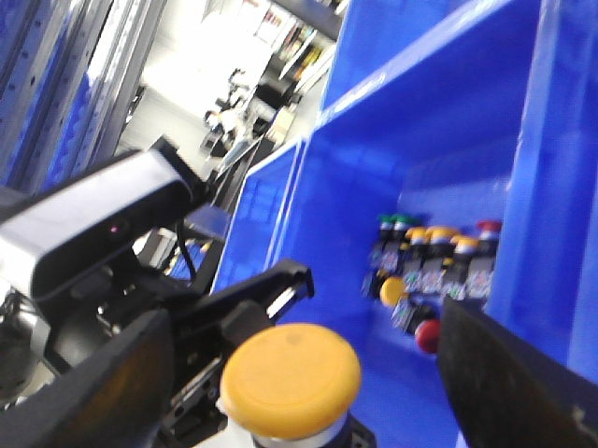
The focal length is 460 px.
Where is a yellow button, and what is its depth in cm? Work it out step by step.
Position in the image: (291, 380)
Edge pixels: (221, 381), (360, 381)
Apparent size = 360 − 221 = 139 px
Real size ≈ 3.7 cm
Depth = focal length × real size ÷ apparent size = 460 × 3.7 ÷ 139 = 12.2 cm
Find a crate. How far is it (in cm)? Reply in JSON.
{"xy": [472, 128], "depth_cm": 49.8}
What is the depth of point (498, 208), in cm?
48.0
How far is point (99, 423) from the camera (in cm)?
7.8
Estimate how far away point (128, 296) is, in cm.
19.0
